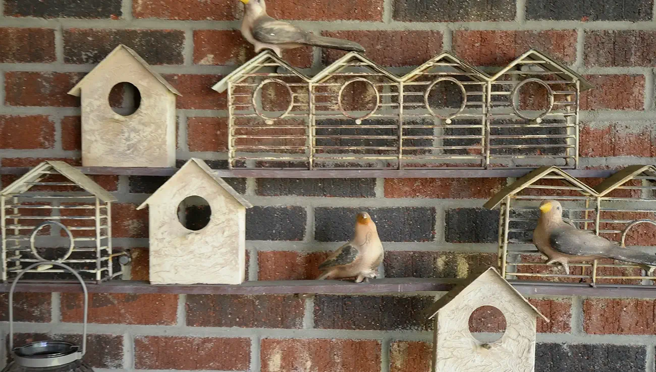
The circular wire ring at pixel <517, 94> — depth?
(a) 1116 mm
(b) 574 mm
(a)
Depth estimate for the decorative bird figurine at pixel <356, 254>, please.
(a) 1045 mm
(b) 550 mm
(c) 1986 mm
(a)
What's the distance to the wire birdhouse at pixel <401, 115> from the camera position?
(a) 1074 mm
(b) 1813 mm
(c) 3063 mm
(a)
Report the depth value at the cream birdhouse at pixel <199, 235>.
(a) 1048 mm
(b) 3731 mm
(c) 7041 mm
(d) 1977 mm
(a)
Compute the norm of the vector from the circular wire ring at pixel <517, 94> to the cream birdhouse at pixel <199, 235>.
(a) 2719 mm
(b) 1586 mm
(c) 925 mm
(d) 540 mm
(d)
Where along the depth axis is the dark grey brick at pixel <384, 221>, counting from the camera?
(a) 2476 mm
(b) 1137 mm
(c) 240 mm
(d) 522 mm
(b)
